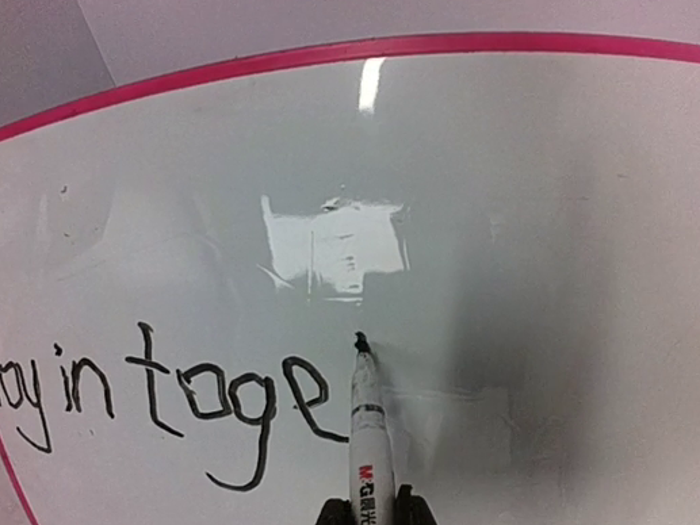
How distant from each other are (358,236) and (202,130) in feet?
0.191

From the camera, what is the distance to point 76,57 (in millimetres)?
654

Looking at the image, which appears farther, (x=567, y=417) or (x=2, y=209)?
(x=2, y=209)

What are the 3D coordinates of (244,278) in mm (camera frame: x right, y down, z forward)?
(-33, 5, 145)

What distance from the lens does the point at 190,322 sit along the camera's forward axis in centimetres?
15.2

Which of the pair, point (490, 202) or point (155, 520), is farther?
point (155, 520)

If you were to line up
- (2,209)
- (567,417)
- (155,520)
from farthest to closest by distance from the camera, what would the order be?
(155,520) → (2,209) → (567,417)

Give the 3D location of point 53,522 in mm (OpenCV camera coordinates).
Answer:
(-167, 141, 195)

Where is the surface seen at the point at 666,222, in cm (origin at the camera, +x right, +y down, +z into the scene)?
(9.5, -1.3, 11.8)

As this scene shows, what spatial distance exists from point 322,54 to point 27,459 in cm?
23.3

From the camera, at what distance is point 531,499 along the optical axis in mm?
143

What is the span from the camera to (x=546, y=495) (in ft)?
0.466

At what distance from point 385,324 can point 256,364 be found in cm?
4.6

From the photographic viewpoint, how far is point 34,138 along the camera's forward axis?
0.480ft

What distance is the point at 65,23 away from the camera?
0.614 m

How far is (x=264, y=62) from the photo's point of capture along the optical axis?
0.417ft

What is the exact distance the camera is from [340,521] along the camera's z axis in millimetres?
78

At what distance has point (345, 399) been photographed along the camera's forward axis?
148mm

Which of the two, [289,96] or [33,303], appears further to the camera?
[33,303]

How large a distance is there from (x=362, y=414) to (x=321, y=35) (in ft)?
1.750

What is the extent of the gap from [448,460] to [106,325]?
133 mm

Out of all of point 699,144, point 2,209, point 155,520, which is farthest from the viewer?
point 155,520
